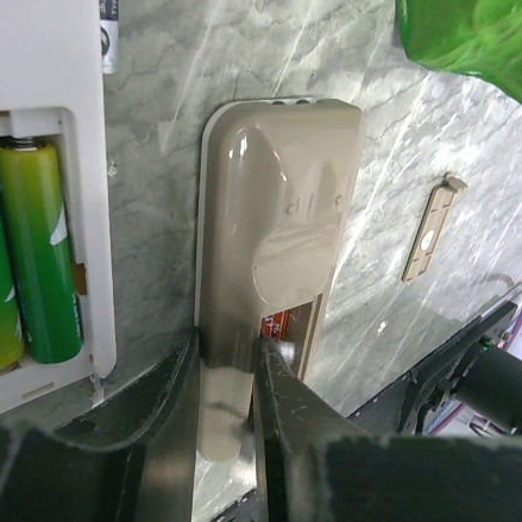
Need depth of the beige battery cover at pixel 278,159 from the camera. Report lengths in centimeters.
Answer:
11.5 centimetres
Do we move right or left to line up with the beige battery cover at pixel 278,159?
Answer:
Right
